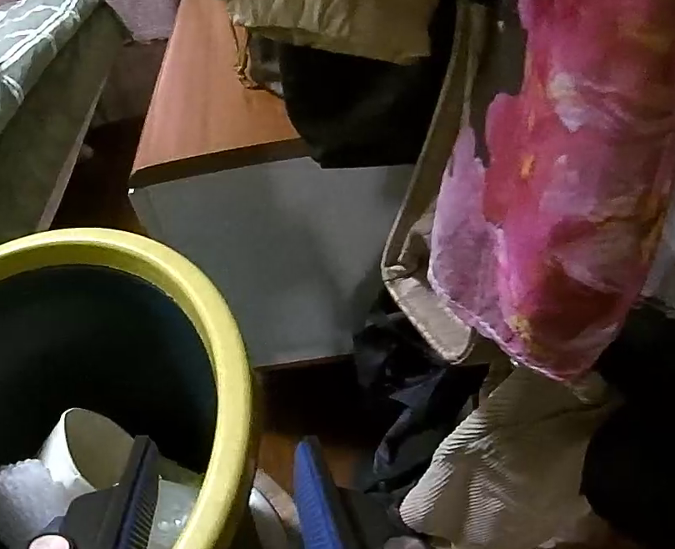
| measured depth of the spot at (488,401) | 30.0 cm |
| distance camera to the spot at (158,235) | 57.9 cm |
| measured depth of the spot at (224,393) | 17.4 cm |
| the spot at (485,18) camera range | 16.7 cm |
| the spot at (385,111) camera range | 31.7 cm |
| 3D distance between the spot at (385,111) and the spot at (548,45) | 21.4 cm |
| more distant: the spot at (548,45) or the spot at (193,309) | the spot at (193,309) |
